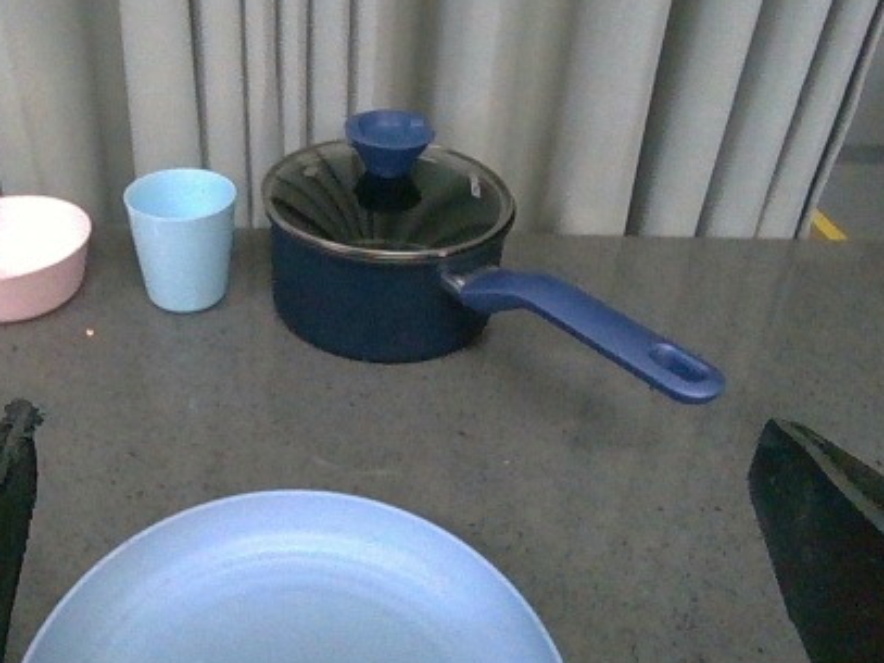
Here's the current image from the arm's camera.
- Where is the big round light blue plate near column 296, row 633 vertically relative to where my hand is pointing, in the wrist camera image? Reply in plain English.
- I'd say 27.8 centimeters down.
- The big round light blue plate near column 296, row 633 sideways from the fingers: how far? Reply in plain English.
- Something like 1.8 centimeters left.
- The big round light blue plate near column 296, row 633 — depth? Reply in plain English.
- It's roughly 39.3 centimeters from the lens.
